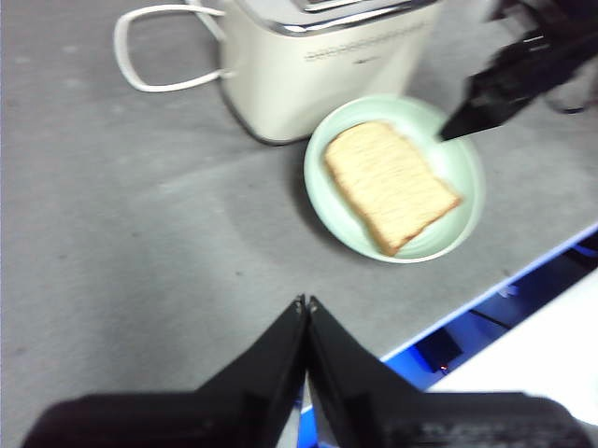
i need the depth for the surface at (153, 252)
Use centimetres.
46.5 cm
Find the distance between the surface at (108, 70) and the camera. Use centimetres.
60.1 cm
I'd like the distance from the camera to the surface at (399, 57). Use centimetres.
51.7 cm
